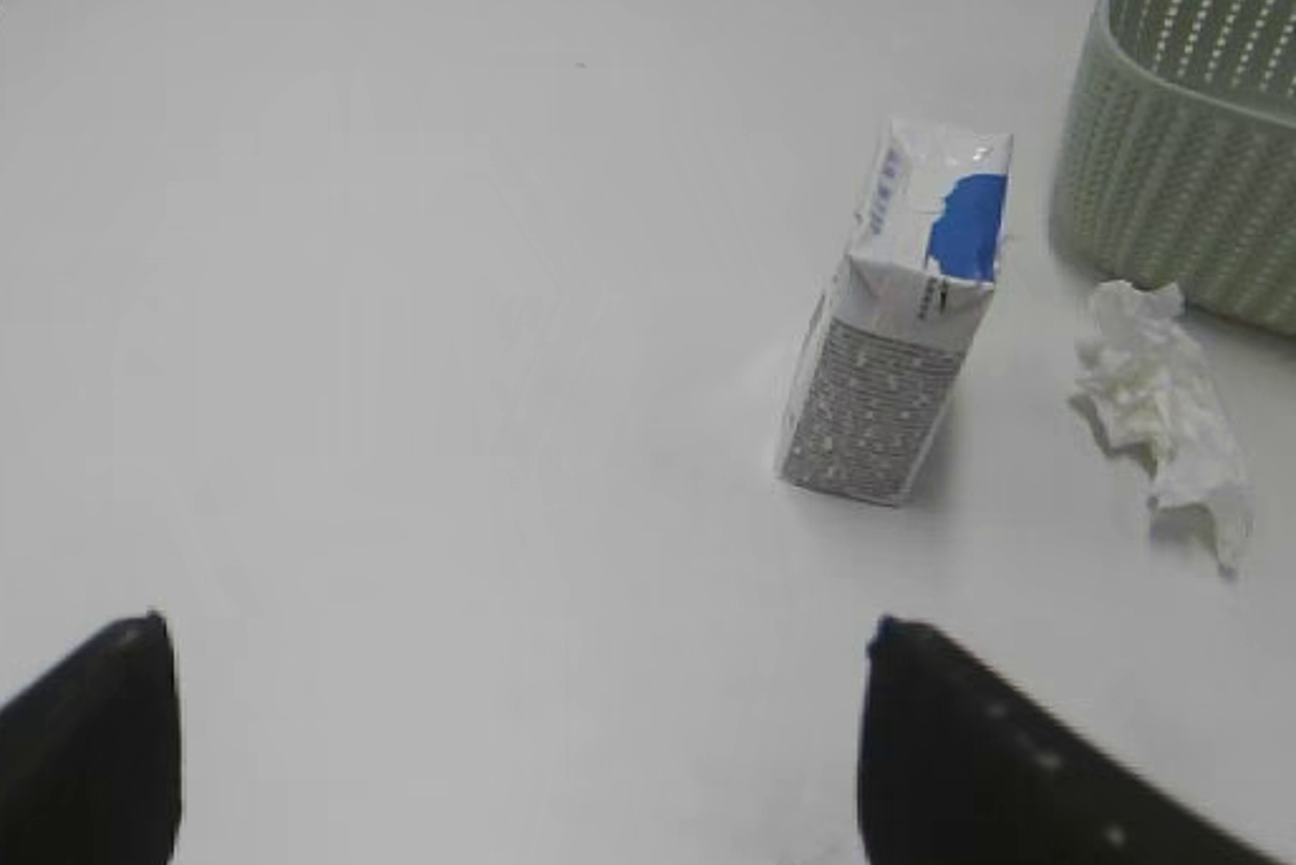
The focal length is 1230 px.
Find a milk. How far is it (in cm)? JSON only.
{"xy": [893, 311], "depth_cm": 33.6}
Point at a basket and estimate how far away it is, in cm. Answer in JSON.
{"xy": [1193, 94], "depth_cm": 38.4}
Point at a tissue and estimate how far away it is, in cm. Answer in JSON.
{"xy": [1163, 409], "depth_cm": 40.1}
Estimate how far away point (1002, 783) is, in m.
0.089
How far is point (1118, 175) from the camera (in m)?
0.420
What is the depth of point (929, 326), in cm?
33.6
